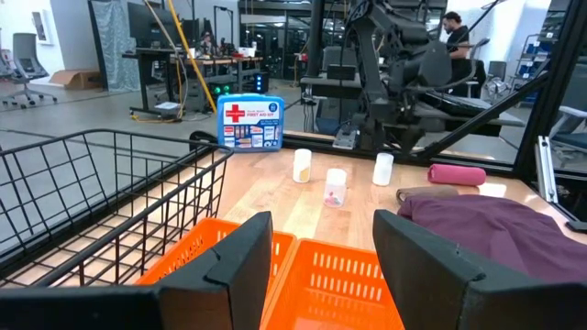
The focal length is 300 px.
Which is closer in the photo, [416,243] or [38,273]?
[416,243]

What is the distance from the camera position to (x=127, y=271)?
0.330 meters

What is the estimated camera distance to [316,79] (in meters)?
1.168

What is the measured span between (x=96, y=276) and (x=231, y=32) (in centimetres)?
526.2

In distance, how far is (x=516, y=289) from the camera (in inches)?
1.83

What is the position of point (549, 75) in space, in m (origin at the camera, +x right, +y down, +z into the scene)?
(0.526, -0.191, 0.609)

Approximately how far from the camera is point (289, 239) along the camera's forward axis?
31.1cm

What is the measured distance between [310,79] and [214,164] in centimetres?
92.5

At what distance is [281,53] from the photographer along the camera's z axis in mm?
5012

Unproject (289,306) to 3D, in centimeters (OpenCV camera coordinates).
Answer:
(-0.6, 12.8, 27.2)

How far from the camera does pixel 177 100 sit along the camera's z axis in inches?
183.04

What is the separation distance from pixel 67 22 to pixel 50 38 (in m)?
0.375

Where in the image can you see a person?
(454, 32)

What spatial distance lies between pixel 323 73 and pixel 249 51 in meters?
4.030

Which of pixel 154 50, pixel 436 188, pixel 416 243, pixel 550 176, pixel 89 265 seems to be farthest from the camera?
pixel 154 50

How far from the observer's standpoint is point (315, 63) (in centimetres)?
118.5

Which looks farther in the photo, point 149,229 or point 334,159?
point 334,159

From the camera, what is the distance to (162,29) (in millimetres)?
3937
